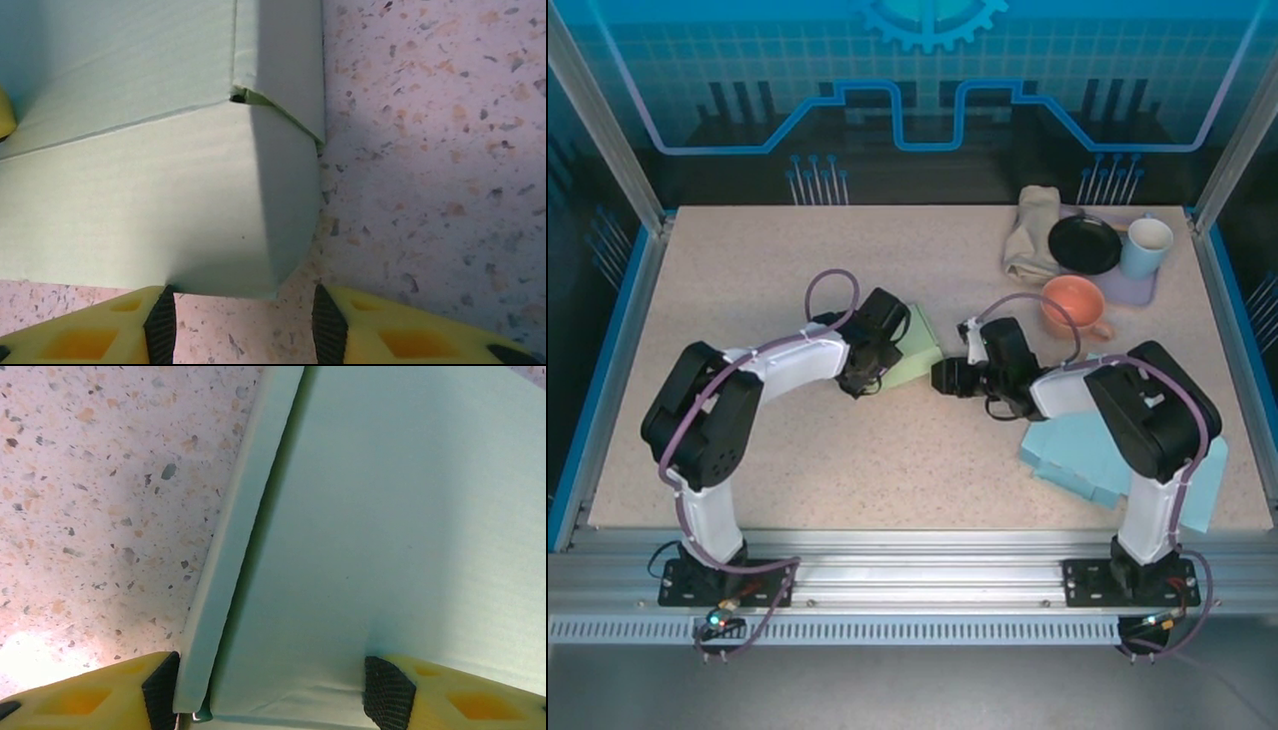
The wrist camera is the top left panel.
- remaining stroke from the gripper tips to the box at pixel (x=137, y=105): 25 mm
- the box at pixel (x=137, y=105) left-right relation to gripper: Left
